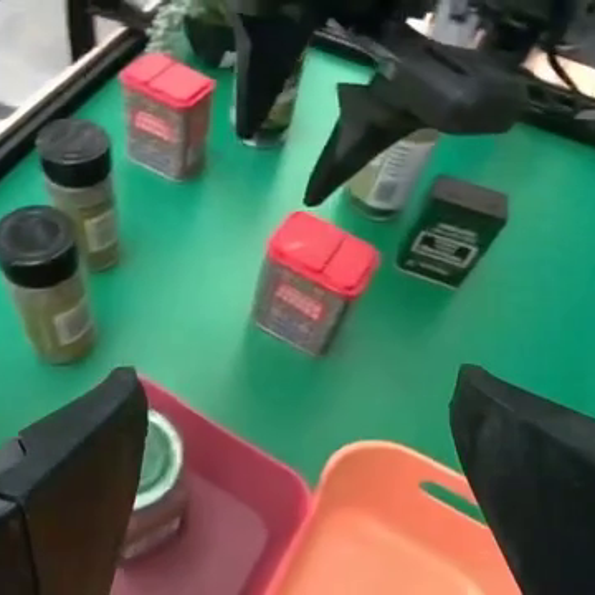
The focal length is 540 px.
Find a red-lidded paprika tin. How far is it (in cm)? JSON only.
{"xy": [167, 90], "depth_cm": 41.2}
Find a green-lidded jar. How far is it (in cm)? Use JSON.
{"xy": [161, 504], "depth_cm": 22.1}
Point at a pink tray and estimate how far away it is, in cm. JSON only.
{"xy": [248, 509], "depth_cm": 31.5}
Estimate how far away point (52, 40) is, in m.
2.041
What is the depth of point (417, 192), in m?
0.506
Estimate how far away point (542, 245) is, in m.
0.488
